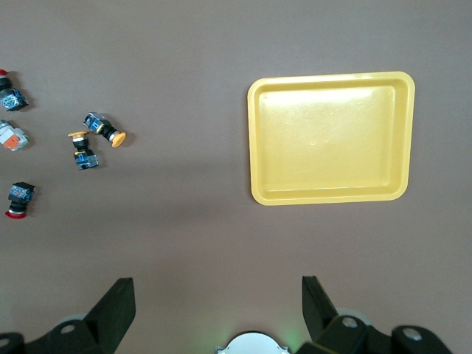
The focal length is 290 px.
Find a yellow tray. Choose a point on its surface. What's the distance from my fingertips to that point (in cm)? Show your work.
Where the fingertips would meet: pixel (218, 282), depth ≈ 16.4 cm
Yellow tray: pixel (330, 136), depth ≈ 60.9 cm
Forward = object depth - fingertip depth = 60.9 - 16.4 = 44.5 cm
Right of the fingertips ≈ 20.8 cm
Down from the fingertips ≈ -15.0 cm
Distance = √(forward² + right² + down²) = √(44.5² + 20.8² + (-15.0)²) = 51.4 cm
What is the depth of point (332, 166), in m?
0.622
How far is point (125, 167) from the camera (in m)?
0.635
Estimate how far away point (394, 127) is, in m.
0.598
